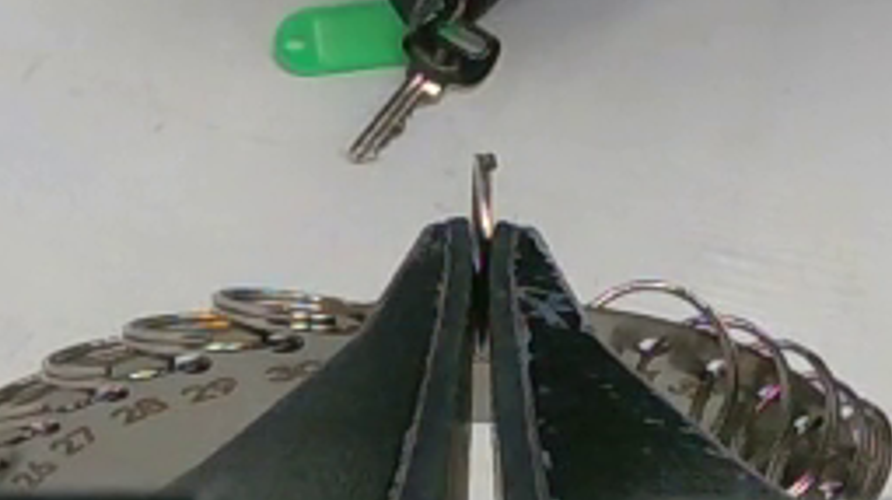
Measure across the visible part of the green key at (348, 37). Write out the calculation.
Physical size ≈ 3.5 cm
Edge pixels: (273, 46), (402, 31)
Size in pixels = sqrt((402 - 273)^2 + (46 - 31)^2) = 130 px
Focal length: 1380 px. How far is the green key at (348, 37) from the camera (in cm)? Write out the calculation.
Distance = focal length * physical size / size in pixels = 1380 * 3.5 / 130 = 37.2 cm
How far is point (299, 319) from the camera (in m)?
0.31
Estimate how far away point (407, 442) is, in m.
0.09
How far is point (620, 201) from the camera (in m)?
0.34
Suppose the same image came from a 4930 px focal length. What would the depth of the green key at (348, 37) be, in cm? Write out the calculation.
Distance = focal length * physical size / size in pixels = 4930 * 3.5 / 130 = 132.7 cm
